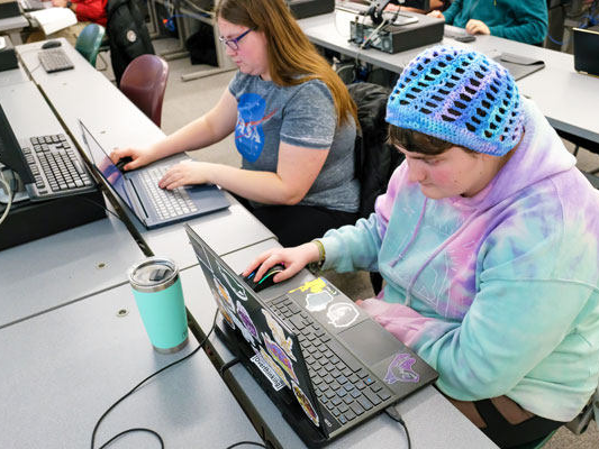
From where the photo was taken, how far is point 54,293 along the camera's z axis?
1.15 metres

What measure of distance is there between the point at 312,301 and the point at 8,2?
350 centimetres

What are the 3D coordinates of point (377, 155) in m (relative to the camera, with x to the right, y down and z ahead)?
(0.23, -0.21, 1.57)

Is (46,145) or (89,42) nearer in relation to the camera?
(46,145)

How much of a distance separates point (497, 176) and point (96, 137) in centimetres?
148

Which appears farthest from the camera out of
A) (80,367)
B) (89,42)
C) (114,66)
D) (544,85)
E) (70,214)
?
(114,66)

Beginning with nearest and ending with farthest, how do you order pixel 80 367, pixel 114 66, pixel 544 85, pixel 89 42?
pixel 80 367 < pixel 544 85 < pixel 89 42 < pixel 114 66

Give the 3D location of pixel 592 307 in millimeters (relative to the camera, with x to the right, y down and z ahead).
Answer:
(484, 136, 860)

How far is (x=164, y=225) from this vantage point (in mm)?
1338

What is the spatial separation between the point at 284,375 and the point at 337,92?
3.02 ft

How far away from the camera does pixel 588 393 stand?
94 cm

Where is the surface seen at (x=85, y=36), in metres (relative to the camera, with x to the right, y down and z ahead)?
(-1.29, -1.14, 3.13)

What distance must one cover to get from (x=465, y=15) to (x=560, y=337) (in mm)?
2692

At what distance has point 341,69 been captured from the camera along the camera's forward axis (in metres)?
3.01

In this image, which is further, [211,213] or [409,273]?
[211,213]

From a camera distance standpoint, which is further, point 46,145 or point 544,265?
point 46,145

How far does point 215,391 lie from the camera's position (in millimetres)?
896

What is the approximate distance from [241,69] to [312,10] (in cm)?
203

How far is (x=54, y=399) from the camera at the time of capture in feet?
2.95

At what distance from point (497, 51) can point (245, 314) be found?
89.4 inches

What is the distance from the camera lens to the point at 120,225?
138 cm

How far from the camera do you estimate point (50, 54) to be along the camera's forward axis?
2.86 meters

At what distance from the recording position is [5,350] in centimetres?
101
